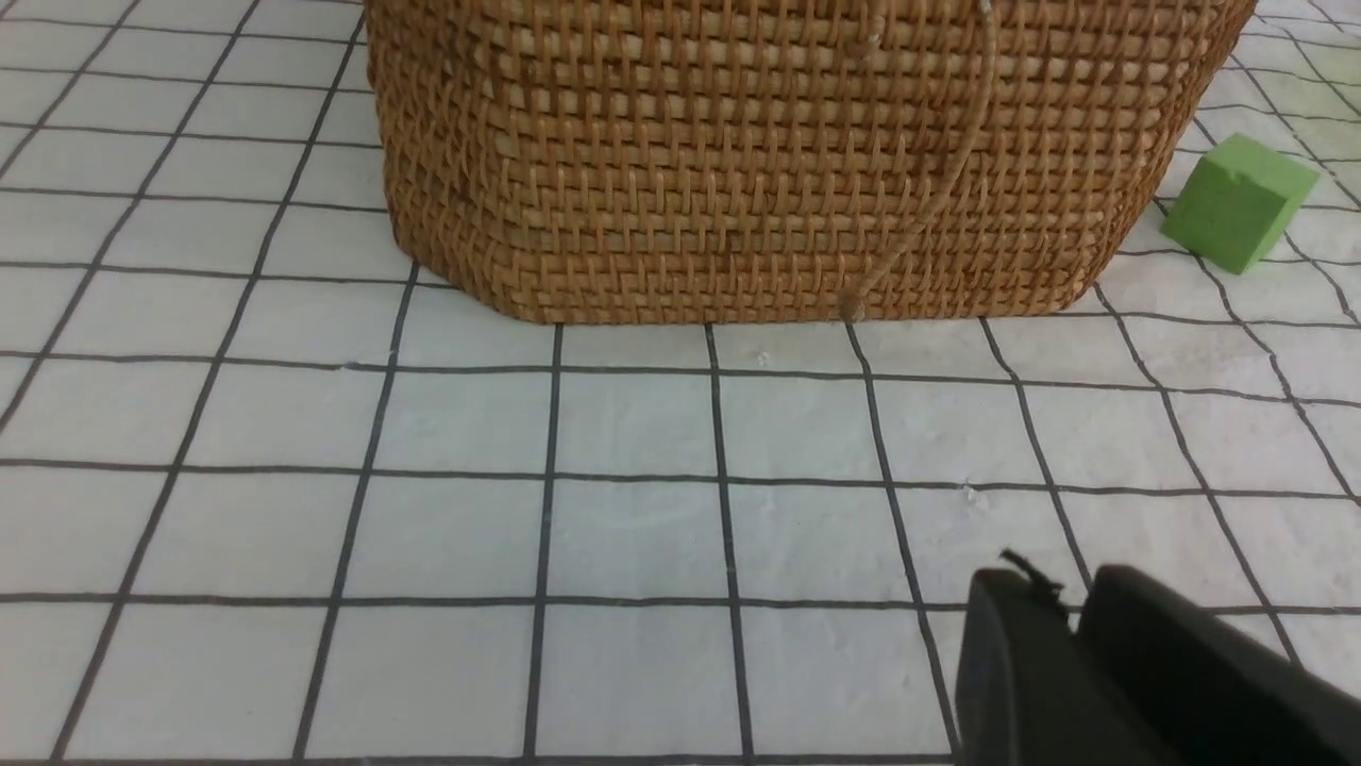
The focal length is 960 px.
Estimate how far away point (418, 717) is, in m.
0.205
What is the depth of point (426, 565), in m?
0.233
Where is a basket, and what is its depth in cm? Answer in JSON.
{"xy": [786, 161], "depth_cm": 26.5}
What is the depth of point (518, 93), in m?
0.242
